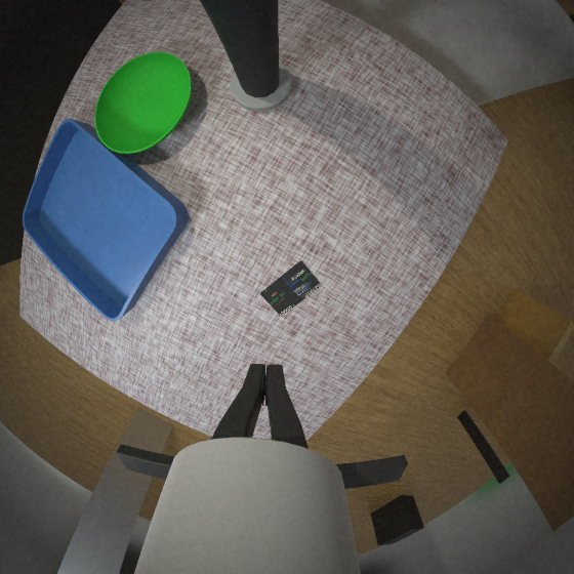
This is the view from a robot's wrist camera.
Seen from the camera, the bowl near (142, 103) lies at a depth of 30.3 centimetres.
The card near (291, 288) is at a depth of 41.5 centimetres.
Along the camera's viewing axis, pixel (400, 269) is 40.7 centimetres out.
